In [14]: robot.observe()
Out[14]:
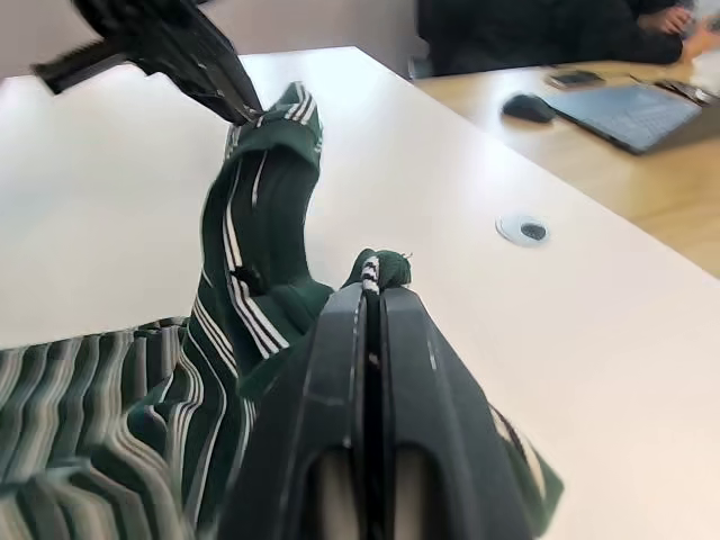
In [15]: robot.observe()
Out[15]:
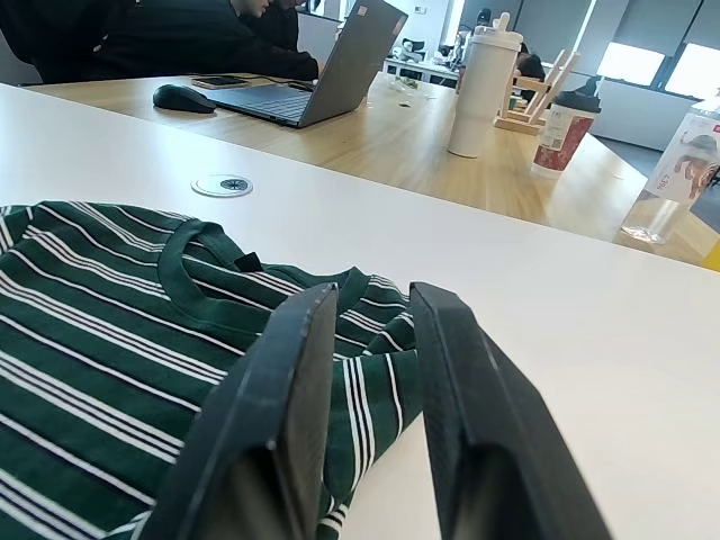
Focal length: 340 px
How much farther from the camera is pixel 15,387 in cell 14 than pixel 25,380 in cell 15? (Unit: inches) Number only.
3.5

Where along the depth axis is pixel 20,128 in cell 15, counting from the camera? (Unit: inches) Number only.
15.8

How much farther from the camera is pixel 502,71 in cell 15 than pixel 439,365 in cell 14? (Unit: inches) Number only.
20.7

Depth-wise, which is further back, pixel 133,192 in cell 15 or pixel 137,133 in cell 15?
pixel 137,133 in cell 15

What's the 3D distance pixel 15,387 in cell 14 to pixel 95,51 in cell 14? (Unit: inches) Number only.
9.1

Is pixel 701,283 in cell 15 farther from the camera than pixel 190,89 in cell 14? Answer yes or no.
Yes.

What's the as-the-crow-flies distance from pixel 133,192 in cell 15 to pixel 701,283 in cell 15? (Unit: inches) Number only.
23.4

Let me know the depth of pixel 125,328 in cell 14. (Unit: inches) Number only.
10.9

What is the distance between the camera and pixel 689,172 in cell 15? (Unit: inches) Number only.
15.8

